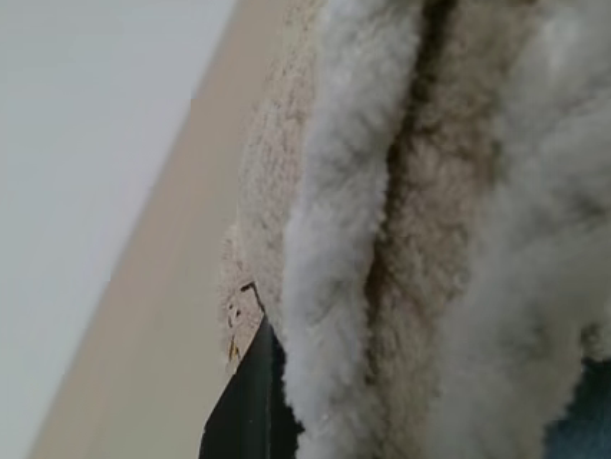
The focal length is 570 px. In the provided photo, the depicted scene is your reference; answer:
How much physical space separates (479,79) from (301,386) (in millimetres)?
36

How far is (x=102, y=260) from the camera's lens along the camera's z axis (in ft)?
2.07

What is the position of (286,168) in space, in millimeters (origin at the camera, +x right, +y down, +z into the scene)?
(-2, -7, 65)

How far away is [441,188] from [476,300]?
0.040 feet

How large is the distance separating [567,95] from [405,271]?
0.02m

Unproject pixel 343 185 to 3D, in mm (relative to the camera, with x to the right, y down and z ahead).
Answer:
(4, -5, 60)

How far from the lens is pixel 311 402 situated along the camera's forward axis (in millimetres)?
60

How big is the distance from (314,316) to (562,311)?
0.03 m

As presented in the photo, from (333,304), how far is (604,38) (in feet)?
0.11

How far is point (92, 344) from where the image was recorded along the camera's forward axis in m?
0.57

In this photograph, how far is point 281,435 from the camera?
6.0cm

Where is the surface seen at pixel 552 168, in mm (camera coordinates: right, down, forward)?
(23, -6, 54)

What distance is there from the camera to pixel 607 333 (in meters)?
0.07

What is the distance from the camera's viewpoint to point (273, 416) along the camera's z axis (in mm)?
61

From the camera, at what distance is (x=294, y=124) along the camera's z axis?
65 mm

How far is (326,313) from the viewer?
0.06m

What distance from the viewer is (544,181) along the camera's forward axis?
2.14 inches
